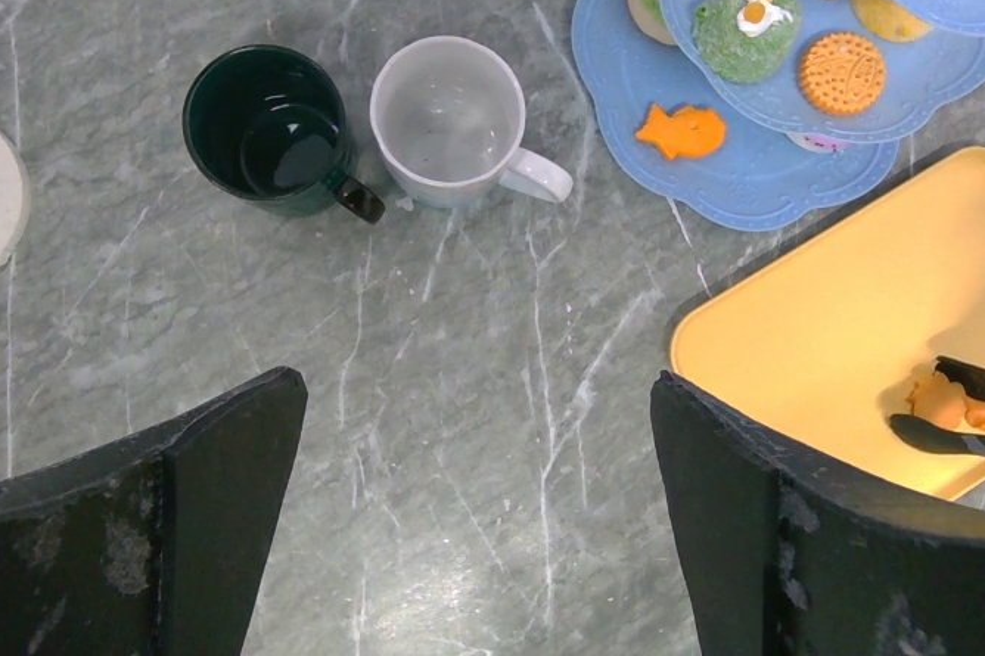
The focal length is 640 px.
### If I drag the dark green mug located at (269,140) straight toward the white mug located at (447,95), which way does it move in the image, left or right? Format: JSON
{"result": "right"}

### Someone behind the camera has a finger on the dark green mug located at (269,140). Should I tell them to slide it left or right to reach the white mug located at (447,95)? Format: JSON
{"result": "right"}

